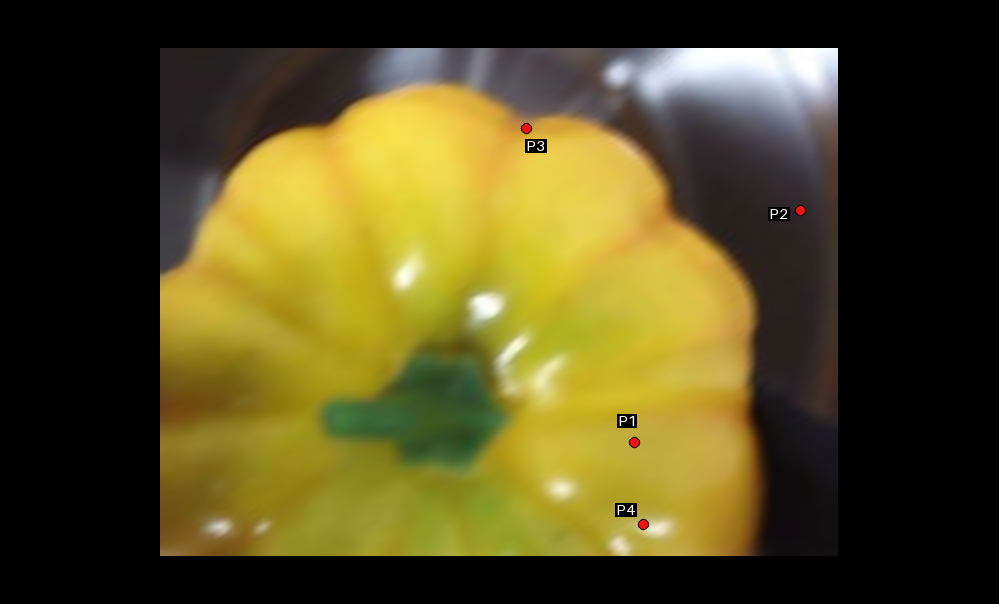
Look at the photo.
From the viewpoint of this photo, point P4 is 10 cm away.
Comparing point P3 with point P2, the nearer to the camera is point P3.
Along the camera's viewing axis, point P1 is 10 cm out.
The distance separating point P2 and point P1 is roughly 9 cm.
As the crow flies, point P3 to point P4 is 5 cm.
